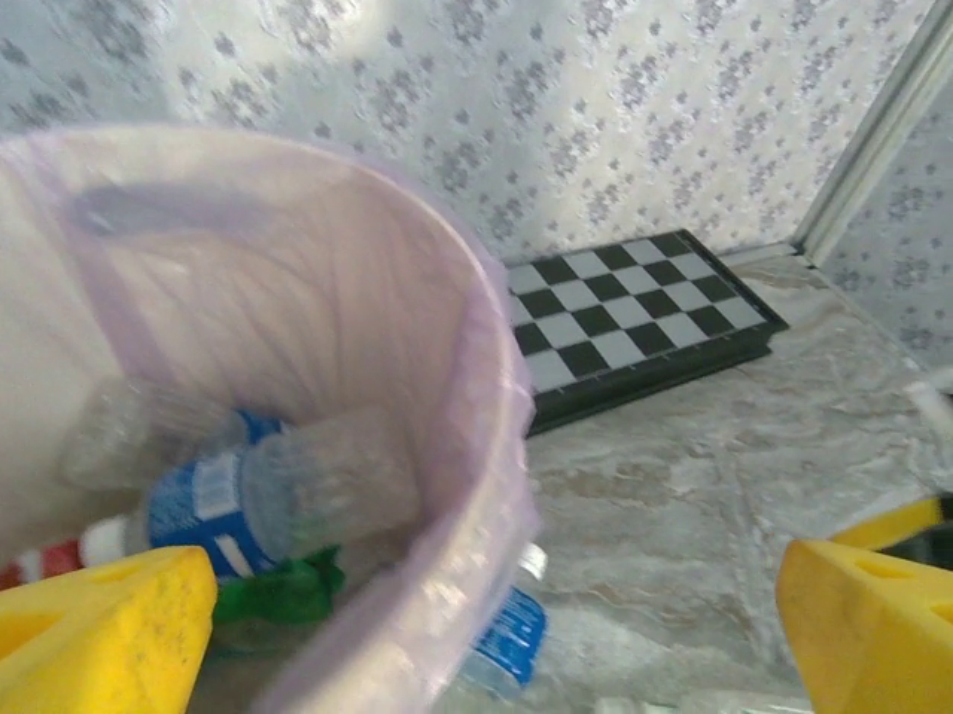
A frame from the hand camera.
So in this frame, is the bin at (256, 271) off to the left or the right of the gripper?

Left

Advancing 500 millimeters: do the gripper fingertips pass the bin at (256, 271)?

Yes

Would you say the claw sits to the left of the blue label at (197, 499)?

No

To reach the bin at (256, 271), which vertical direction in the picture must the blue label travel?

Up

